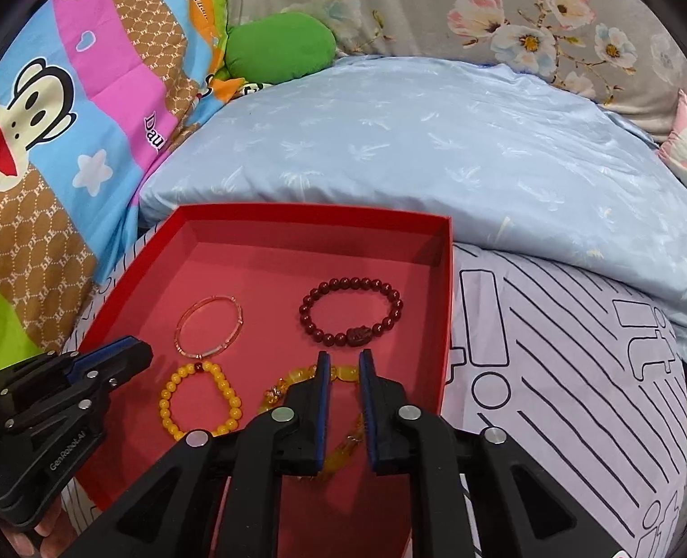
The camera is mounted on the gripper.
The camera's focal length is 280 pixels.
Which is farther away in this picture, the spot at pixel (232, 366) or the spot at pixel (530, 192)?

spot at pixel (530, 192)

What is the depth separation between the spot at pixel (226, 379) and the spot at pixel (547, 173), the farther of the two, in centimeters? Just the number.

6.3

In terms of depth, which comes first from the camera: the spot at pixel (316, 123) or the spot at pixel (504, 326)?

spot at pixel (504, 326)

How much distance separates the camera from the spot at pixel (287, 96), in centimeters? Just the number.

48.6

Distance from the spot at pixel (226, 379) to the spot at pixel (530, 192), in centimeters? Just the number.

29.7

